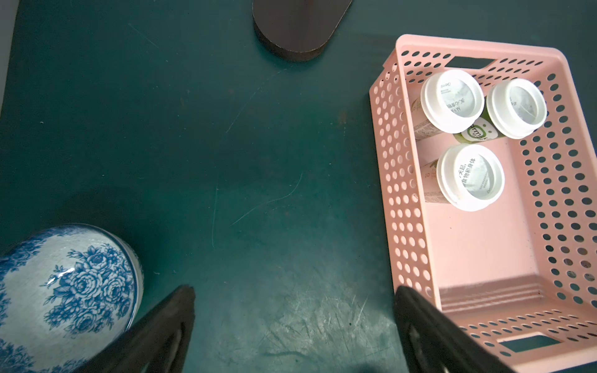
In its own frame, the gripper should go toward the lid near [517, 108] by 274 millimeters right and 47 millimeters up.
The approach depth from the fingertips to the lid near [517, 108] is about 204 millimeters.
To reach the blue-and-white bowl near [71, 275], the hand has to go left.
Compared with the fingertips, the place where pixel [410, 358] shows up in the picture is lower.
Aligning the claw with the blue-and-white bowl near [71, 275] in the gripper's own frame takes 223 millimeters left and 85 millimeters down.
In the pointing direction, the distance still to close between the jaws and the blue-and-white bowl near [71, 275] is 83 millimeters.
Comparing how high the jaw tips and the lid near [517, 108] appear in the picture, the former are lower.
